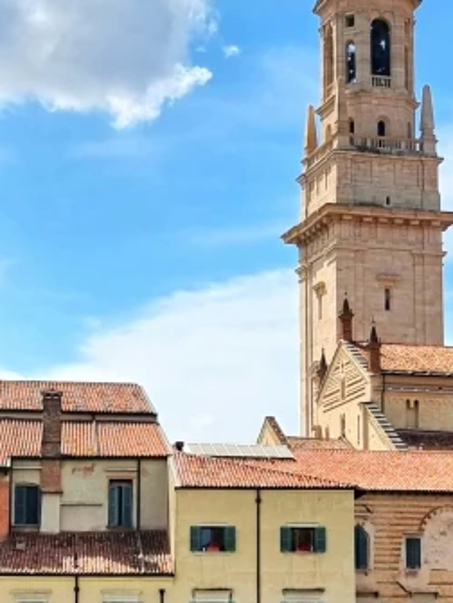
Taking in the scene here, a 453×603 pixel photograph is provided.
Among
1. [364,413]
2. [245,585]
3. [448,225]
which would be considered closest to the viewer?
[245,585]

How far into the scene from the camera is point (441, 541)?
147 feet

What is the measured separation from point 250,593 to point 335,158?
40.0 metres

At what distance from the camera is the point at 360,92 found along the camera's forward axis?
261 ft

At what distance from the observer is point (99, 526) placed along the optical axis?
1734 inches

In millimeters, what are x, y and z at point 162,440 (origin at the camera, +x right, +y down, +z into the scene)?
(-1905, 4157, 46058)

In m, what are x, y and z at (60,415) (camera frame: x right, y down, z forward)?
(-4.93, 3.39, 45.78)

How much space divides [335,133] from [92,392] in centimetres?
2992

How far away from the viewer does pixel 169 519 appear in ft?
143

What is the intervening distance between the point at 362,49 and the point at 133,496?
41.4 meters

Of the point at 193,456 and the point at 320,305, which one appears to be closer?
the point at 193,456

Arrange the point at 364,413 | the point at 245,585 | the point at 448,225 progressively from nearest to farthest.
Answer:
the point at 245,585 < the point at 364,413 < the point at 448,225

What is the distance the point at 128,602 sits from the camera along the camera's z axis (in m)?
40.3

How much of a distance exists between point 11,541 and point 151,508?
4.26 meters

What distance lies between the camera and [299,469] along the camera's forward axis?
44.7 m

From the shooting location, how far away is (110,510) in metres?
44.4

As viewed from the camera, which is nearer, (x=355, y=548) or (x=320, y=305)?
(x=355, y=548)

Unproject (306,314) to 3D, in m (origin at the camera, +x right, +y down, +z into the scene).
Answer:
(4.11, 0.70, 79.87)

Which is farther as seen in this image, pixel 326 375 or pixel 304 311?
pixel 304 311

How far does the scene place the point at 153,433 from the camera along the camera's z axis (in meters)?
46.9

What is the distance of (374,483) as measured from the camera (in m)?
45.4

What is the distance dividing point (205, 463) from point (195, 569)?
3742mm

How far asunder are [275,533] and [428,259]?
125 ft
